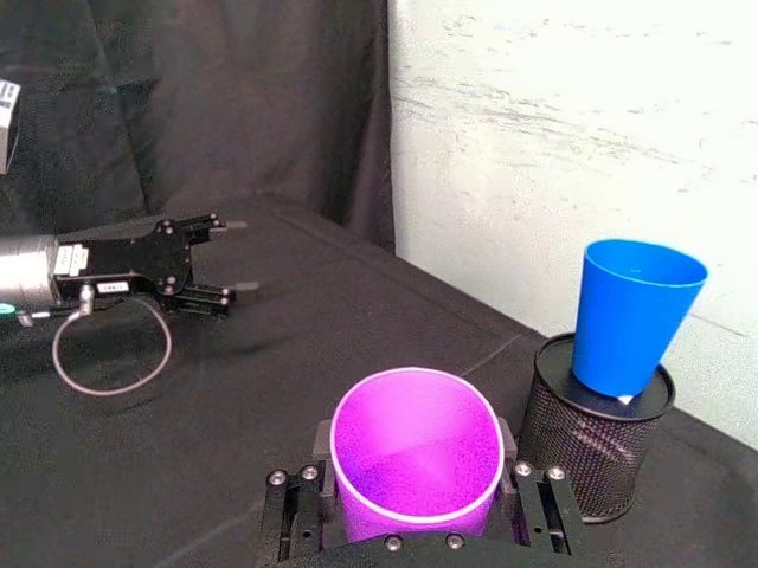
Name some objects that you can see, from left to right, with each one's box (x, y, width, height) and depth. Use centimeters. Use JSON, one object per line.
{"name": "black mesh pen holder", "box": [519, 334, 156, 189], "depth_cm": 27.3}
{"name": "blue cup", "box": [572, 240, 135, 156], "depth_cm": 24.1}

